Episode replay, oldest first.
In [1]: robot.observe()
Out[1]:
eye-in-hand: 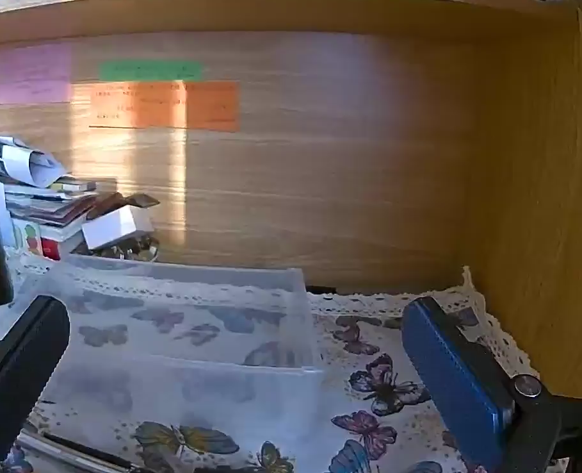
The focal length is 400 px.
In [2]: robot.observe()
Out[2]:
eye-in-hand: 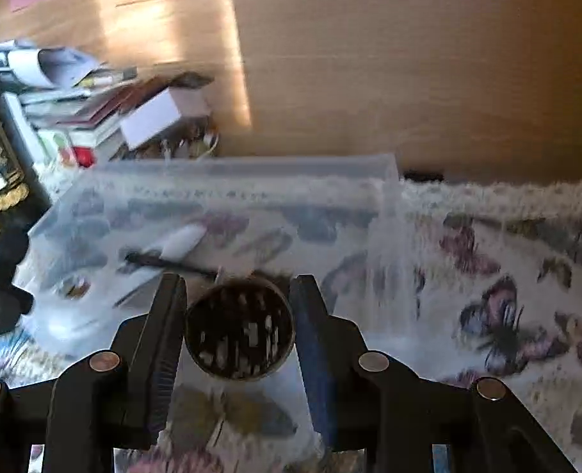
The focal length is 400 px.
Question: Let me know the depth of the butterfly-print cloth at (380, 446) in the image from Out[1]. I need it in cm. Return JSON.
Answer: {"result_cm": 27.8}

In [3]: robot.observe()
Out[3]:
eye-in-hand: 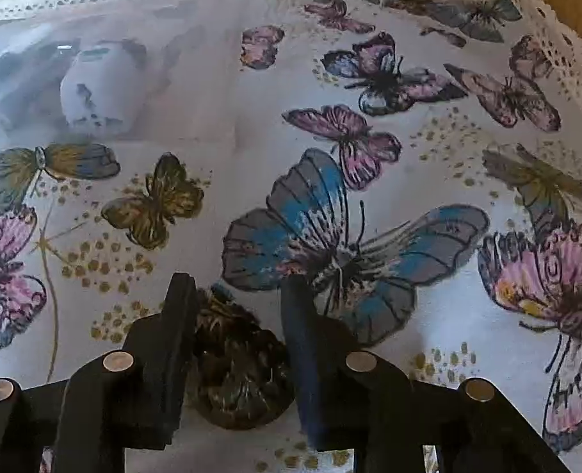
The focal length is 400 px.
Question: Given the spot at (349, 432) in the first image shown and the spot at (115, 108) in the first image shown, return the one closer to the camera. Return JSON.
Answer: {"result": "spot at (349, 432) in the first image shown"}

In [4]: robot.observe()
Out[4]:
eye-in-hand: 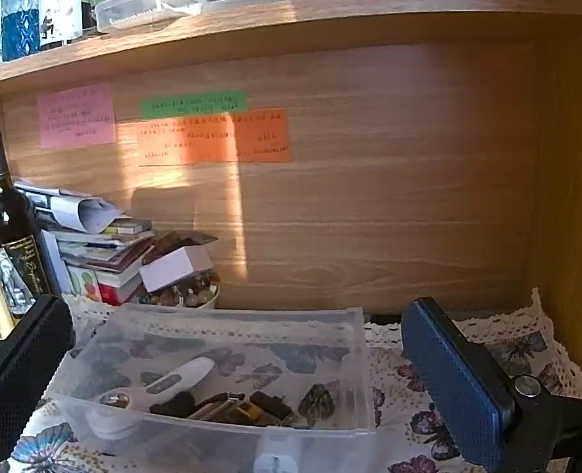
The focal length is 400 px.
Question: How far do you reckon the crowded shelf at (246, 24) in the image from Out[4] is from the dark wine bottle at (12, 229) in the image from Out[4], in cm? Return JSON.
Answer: {"result_cm": 33.2}

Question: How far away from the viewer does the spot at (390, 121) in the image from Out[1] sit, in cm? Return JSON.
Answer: {"result_cm": 47.0}

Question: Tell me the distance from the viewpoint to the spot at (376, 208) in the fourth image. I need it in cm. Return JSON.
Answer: {"result_cm": 47.1}

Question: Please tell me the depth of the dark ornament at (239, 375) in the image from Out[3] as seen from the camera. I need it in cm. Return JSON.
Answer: {"result_cm": 11.2}

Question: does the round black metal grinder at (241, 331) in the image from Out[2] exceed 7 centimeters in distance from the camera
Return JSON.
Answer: {"result": true}

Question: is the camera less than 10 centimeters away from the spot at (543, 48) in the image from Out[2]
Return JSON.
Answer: {"result": false}

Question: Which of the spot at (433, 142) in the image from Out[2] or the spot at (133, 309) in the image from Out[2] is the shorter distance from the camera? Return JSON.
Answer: {"result": "spot at (133, 309) in the image from Out[2]"}

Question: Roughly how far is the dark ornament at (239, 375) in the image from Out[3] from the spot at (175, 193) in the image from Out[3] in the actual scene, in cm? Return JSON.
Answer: {"result_cm": 8.0}

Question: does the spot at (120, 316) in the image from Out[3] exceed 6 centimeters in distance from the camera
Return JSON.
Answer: {"result": true}

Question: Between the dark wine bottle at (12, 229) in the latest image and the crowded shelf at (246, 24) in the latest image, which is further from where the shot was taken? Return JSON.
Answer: {"result": "dark wine bottle"}

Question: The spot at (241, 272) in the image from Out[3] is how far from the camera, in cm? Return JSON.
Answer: {"result_cm": 13.6}

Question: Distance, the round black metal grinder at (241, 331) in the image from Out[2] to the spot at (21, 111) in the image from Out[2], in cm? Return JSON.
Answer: {"result_cm": 35.3}

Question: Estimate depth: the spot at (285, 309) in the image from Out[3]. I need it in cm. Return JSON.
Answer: {"result_cm": 10.7}

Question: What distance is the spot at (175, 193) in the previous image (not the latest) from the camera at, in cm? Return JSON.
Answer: {"result_cm": 15.5}

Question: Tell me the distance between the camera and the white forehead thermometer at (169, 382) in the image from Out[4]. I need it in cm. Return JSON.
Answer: {"result_cm": 35.4}

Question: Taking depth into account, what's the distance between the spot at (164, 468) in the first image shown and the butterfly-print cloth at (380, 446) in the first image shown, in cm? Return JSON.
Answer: {"result_cm": 16.3}

